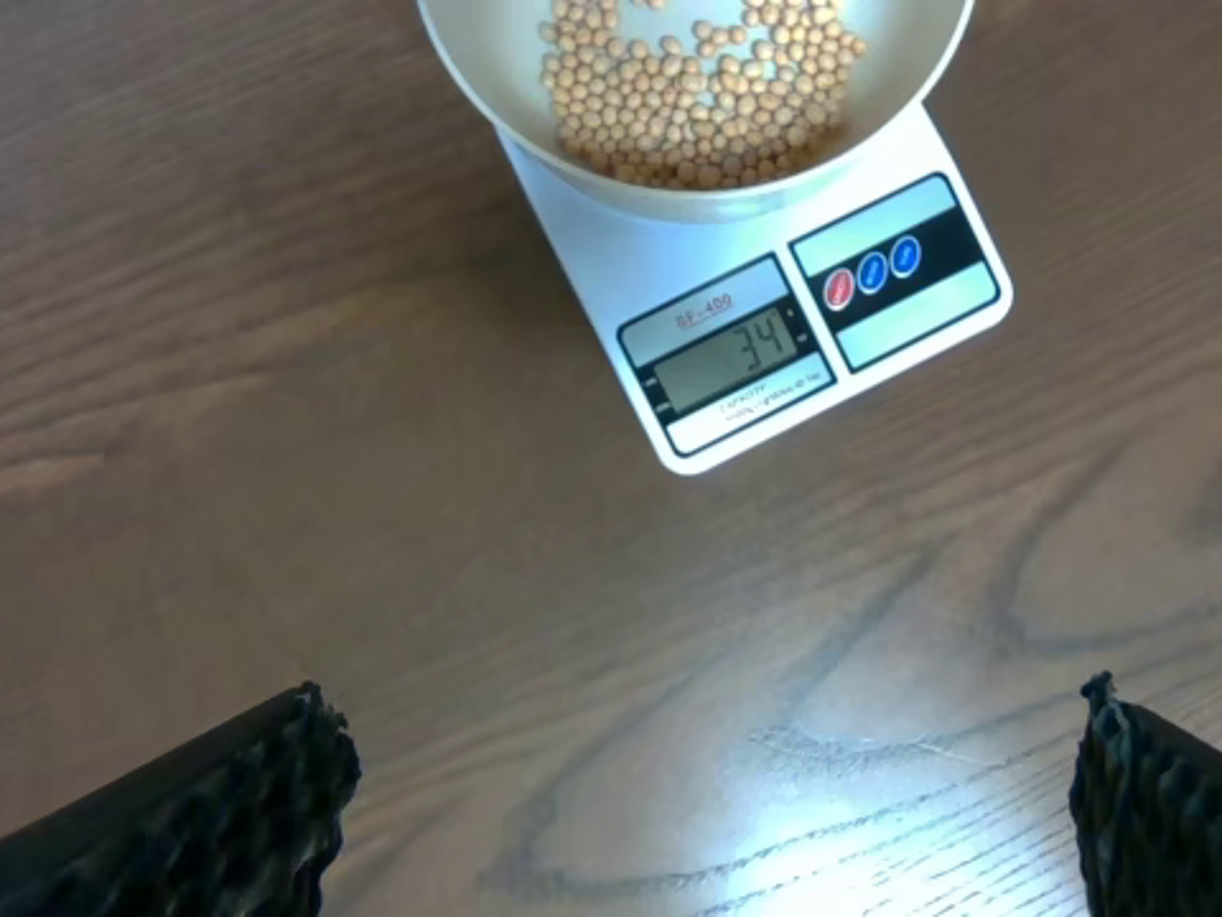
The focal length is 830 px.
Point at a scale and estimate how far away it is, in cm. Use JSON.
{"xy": [762, 314], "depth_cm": 31.3}
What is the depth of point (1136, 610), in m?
0.323
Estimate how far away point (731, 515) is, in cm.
32.4
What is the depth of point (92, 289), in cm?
32.9
